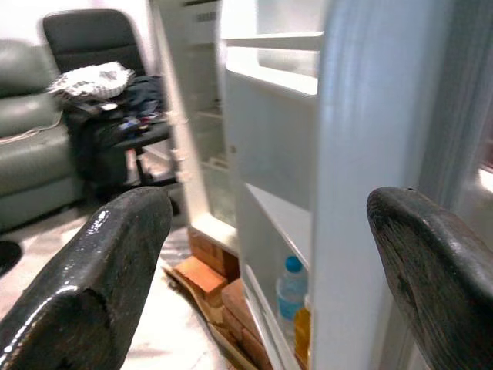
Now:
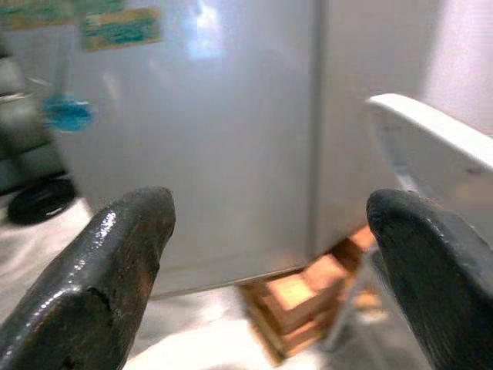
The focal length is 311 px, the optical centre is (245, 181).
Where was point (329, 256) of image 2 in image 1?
hidden
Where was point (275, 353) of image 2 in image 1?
out of view
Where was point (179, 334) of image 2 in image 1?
out of view
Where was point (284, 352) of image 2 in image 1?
out of view
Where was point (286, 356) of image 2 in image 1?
out of view
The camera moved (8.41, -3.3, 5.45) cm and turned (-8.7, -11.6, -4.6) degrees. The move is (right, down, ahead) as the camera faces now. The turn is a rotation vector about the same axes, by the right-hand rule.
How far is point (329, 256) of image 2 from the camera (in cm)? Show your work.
Match in image 1: hidden, so can't triangulate
Estimated depth ~ 86.9 cm
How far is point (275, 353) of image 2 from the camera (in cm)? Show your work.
Match in image 1: out of view, so can't triangulate
Estimated depth ~ 83.0 cm
